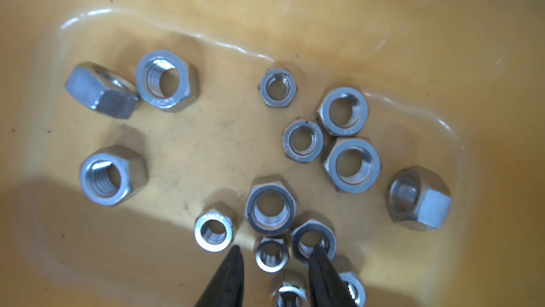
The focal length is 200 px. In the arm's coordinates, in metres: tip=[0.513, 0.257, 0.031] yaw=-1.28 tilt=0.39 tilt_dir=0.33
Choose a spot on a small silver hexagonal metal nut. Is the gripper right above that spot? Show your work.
Small silver hexagonal metal nut: at (215, 240)
Going straight down, the gripper lands at: (275, 251)
Gap right in the image: about -0.030 m
Gap up in the image: about 0.005 m
Image right, in the arm's axes = (cos(yaw), sin(yaw)) = (cos(-1.28), sin(-1.28)) = (0.287, -0.958)
Image up, in the arm's axes = (-sin(yaw), cos(yaw)) = (0.958, 0.287)
Move = gap right * image right + gap up * image up = -0.030 * (0.287, -0.958) + 0.005 * (0.958, 0.287) = (-0.004, 0.030) m
Goal = tip + move = (0.513, 0.257) + (-0.004, 0.030) = (0.509, 0.287) m
Length of the move = sqrt((-0.004)^2 + 0.030^2) = 0.030 m
Lined up (within 0.02 m)? 0.030 >= 0.02, so no
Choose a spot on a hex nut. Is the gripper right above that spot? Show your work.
Hex nut: at (107, 195)
Going straight down, the gripper lands at: (275, 251)
Gap right in the image: about -0.080 m
Gap up in the image: about 0.027 m
Image right, in the arm's axes = (cos(yaw), sin(yaw)) = (cos(-1.28), sin(-1.28)) = (0.287, -0.958)
Image up, in the arm's axes = (-sin(yaw), cos(yaw)) = (0.958, 0.287)
Move = gap right * image right + gap up * image up = -0.080 * (0.287, -0.958) + 0.027 * (0.958, 0.287) = (0.003, 0.084) m
Goal = tip + move = (0.513, 0.257) + (0.003, 0.084) = (0.516, 0.341) m
Length of the move = sqrt(0.003^2 + 0.084^2) = 0.084 m
Lined up (within 0.02 m)? 0.084 >= 0.02, so no
